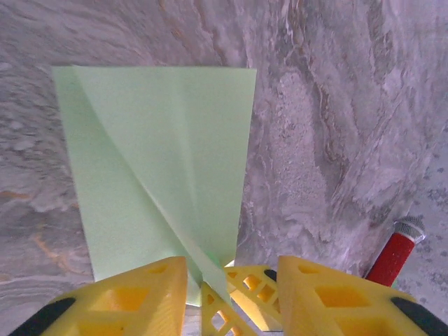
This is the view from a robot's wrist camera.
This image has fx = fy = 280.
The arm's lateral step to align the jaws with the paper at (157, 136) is 0.037 m left.
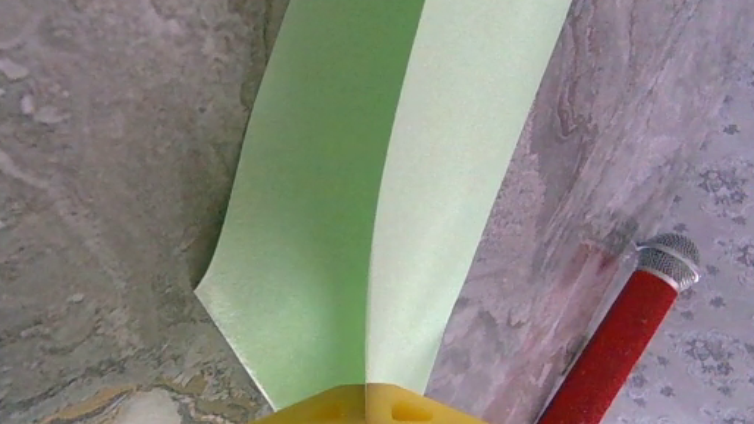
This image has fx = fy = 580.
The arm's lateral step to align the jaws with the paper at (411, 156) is 0.010 m right.
